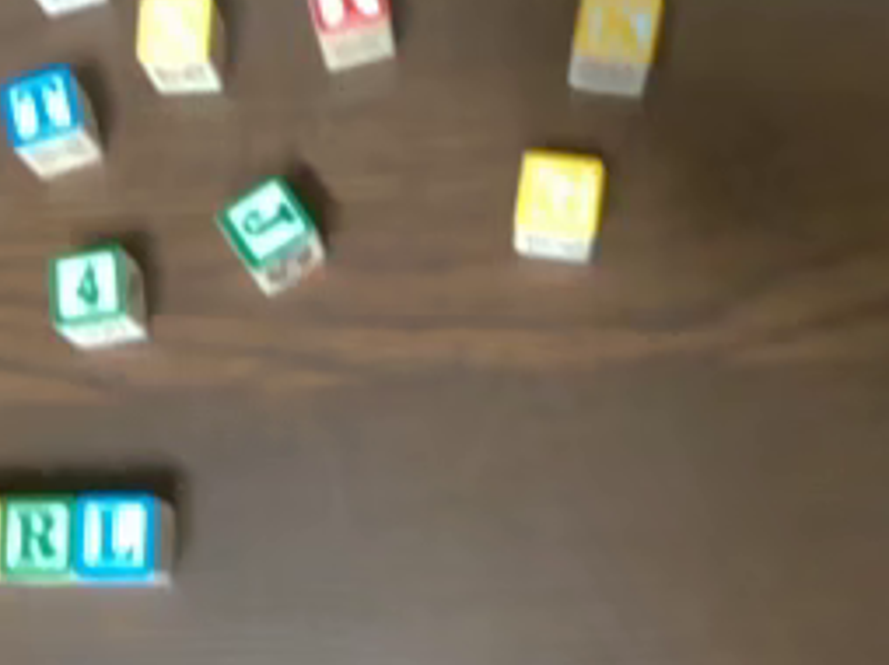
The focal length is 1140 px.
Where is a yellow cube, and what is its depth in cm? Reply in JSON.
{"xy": [565, 180], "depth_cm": 43.0}
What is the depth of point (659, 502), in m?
0.432
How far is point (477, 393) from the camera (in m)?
0.450
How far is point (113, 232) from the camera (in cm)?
48.4
